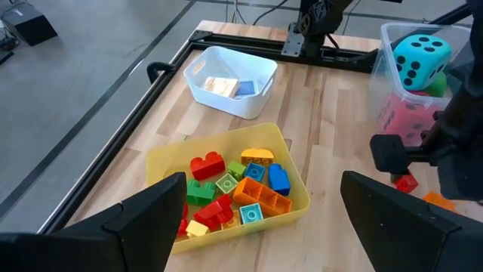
[request] Write the position of the teal die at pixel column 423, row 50 relative to the camera as x, y, z, in millimeters, using the axes x right, y down, z forward.
[reply] [340, -166, 455]
